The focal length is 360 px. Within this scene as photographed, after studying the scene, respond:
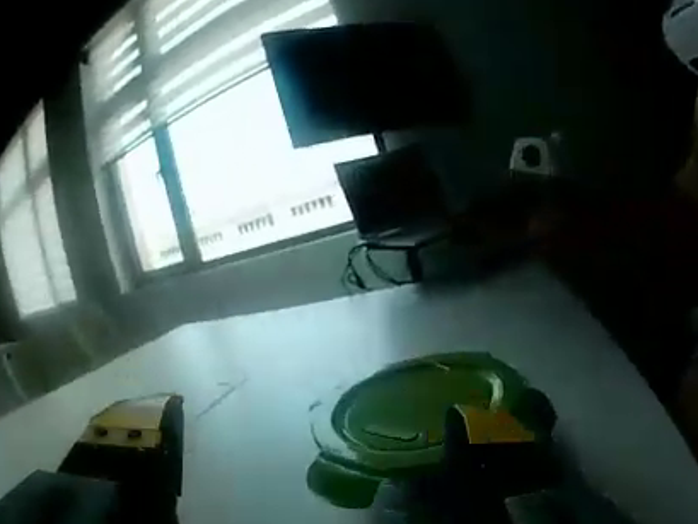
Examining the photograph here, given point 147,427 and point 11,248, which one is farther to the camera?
point 11,248

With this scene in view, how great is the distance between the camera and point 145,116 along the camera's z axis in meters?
1.68

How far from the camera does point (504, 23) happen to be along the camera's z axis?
95.9cm

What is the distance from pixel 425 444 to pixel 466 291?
21.99 inches

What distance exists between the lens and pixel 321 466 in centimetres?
20.8

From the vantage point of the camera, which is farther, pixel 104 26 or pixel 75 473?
pixel 104 26

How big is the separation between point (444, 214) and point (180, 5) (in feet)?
5.89

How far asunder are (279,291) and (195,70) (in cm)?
119.7

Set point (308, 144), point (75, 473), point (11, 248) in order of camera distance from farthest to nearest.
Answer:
point (11, 248), point (308, 144), point (75, 473)

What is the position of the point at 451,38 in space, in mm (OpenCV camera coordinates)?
(377, -773, 1057)

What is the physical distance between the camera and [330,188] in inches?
58.81

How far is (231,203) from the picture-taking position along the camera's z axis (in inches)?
65.59

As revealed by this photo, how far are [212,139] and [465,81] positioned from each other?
1.20m

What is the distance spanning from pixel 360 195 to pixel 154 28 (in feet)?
5.59

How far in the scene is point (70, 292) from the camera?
7.189ft

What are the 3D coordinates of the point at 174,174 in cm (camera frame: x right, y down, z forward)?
(-91.7, -45.9, 171.7)

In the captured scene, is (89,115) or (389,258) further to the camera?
(89,115)

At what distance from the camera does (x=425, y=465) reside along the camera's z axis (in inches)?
7.24

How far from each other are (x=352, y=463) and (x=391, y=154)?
1.03 metres

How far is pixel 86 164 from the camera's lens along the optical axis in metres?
1.82

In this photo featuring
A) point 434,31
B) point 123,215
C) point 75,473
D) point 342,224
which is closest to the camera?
point 75,473

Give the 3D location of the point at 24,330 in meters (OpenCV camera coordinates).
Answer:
(-3.484, 0.808, 2.691)

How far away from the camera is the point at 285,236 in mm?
1612
